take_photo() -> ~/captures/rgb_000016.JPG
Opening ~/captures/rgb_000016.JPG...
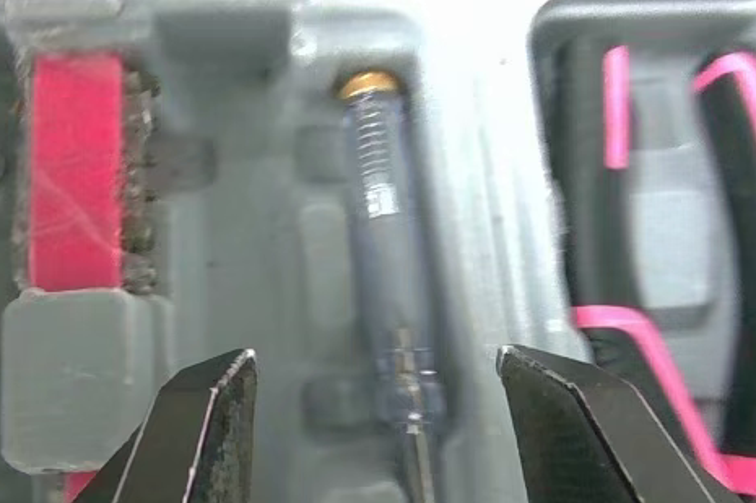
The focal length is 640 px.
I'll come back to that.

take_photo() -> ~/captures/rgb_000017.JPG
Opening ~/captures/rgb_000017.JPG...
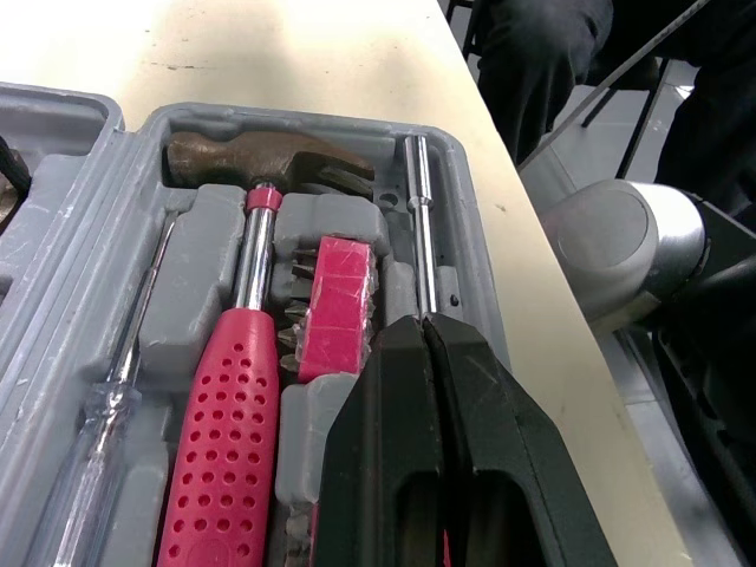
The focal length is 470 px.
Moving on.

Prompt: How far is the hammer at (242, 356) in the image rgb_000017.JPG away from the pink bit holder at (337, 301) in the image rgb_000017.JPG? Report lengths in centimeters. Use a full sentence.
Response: A string stretched from the hammer at (242, 356) in the image rgb_000017.JPG to the pink bit holder at (337, 301) in the image rgb_000017.JPG would measure 3.0 cm.

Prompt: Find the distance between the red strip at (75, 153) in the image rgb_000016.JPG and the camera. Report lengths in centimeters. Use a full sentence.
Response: From where the picture was taken, the red strip at (75, 153) in the image rgb_000016.JPG is about 12.4 cm away.

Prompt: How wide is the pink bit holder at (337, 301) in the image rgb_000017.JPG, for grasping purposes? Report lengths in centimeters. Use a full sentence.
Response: From the image, the width of the pink bit holder at (337, 301) in the image rgb_000017.JPG is estimated at 1.8 cm.

